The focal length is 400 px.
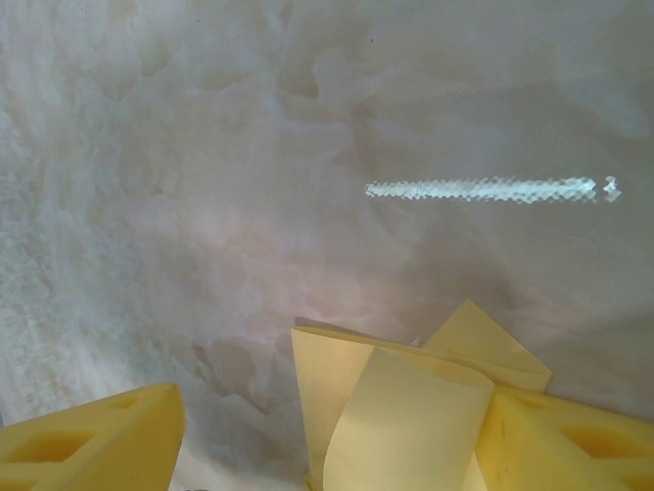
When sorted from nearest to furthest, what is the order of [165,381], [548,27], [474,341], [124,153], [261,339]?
[548,27]
[474,341]
[261,339]
[124,153]
[165,381]

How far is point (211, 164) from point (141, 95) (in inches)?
1.88

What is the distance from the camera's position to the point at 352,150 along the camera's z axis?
10.0 centimetres

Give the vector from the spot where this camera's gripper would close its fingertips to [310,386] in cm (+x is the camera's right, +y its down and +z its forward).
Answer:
(-0.6, 0.8, 3.4)

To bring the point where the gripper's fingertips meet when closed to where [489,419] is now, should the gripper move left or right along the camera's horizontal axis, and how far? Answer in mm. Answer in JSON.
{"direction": "right", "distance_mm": 34}

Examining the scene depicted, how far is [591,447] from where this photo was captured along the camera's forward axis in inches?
2.80

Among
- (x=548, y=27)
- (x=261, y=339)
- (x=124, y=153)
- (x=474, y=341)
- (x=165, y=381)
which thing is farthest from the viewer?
(x=165, y=381)

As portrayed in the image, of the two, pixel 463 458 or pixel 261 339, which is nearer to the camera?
pixel 463 458

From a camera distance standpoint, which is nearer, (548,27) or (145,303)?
(548,27)

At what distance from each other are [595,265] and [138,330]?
195 mm

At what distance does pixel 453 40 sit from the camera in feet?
0.262

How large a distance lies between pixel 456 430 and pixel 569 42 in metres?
0.076

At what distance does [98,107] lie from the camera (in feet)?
0.581

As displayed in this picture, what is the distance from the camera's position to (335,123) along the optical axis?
0.101 metres

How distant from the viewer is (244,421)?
6.15 inches

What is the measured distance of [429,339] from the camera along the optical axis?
0.098 meters

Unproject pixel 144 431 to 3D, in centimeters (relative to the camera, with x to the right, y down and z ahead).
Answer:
(-3.5, 3.4, 7.6)

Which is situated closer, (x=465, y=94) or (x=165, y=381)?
(x=465, y=94)

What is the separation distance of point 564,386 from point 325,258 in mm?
64

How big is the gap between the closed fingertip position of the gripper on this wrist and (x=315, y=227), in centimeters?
4.6

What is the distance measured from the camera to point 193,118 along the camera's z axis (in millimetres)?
136

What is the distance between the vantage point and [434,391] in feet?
0.277

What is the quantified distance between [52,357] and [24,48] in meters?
0.218

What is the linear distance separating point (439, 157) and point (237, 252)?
7.7cm

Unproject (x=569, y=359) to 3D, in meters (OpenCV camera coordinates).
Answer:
(0.048, 0.022, 0.079)

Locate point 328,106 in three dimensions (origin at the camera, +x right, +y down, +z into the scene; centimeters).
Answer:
(0.0, -3.6, 10.2)

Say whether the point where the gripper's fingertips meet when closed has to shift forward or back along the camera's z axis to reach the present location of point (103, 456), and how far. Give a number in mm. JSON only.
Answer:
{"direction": "back", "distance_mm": 31}
